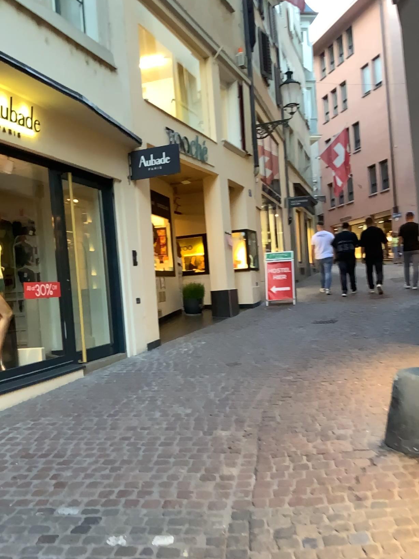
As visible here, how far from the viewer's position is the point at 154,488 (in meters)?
2.97

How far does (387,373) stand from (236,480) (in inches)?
91.3

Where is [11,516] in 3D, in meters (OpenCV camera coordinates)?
(-0.99, 1.18, 2.73)

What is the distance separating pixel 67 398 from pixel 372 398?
2.60m

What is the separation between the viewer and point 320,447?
332 centimetres

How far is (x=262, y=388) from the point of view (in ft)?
15.7

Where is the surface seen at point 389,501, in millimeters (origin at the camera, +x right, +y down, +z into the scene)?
(856, 1052, 2569)

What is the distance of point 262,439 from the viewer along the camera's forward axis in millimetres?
3561

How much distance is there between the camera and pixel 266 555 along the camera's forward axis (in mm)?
2250

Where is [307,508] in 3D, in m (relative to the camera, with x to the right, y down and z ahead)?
(0.47, 1.10, 2.60)

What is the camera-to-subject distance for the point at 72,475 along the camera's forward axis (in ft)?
10.5

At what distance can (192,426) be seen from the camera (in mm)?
3912

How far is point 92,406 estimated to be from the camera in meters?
4.56

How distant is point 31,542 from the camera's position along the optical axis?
8.06 ft
